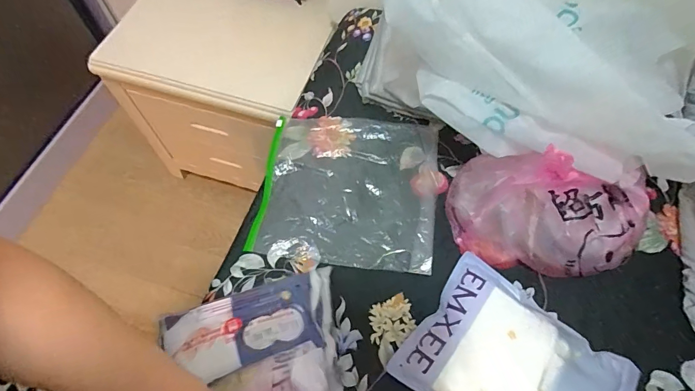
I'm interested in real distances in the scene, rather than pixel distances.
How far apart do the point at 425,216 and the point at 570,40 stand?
0.309m

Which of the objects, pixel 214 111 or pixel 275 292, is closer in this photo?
pixel 275 292

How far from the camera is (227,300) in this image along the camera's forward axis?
0.515 metres

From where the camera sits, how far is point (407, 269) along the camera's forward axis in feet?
1.956

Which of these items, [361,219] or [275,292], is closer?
[275,292]

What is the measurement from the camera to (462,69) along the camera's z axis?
482 millimetres

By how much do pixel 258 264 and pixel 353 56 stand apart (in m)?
0.434

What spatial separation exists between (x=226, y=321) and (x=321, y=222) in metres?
0.205

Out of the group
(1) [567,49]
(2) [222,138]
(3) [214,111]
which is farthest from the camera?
(2) [222,138]

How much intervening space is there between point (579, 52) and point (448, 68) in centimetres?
14.0

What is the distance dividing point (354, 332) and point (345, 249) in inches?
4.73

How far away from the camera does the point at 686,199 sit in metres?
0.642

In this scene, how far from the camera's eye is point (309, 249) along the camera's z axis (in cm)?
60.1

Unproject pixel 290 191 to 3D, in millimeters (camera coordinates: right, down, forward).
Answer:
(-91, -7, 641)

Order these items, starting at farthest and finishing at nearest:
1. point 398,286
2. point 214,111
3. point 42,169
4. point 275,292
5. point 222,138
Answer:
point 42,169
point 222,138
point 214,111
point 398,286
point 275,292

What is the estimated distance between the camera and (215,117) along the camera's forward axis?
911mm

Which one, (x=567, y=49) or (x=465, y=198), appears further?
(x=465, y=198)

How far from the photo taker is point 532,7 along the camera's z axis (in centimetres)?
40.0

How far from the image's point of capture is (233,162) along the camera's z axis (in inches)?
42.50

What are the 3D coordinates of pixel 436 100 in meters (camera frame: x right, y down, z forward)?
(0.113, -0.121, 0.505)

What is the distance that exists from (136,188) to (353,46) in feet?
2.900

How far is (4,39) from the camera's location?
3.488 ft

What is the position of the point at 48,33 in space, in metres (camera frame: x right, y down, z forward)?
(-0.832, -0.451, 1.106)
